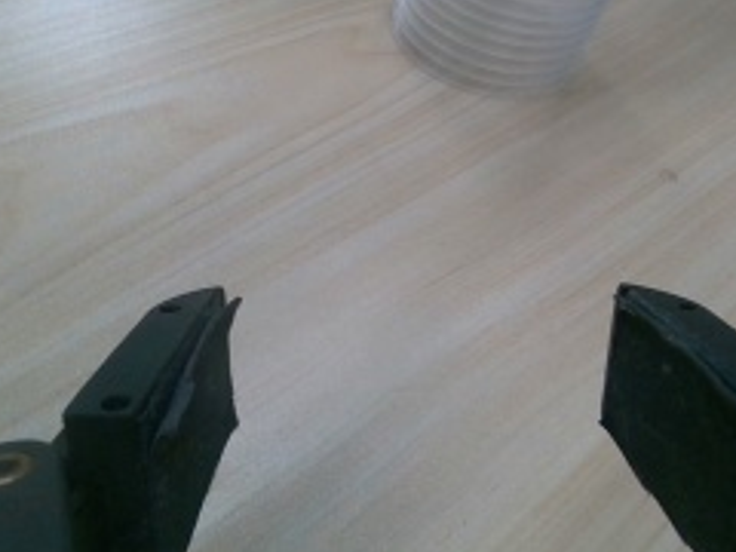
**Question:** From where this photo was taken, how far away is the spot at (130, 44)?
A) 21.0 cm
B) 9.8 cm
C) 6.7 cm
D) 14.4 cm
**Answer:** A

**Question:** How much further from the lens than the spot at (124, 522) is the spot at (90, 369)?
A) 14.6 cm
B) 8.0 cm
C) 4.4 cm
D) 2.4 cm
**Answer:** B

**Question:** Does the spot at (173, 495) appear deeper in the image than the spot at (157, 271)?
A) No
B) Yes
**Answer:** A

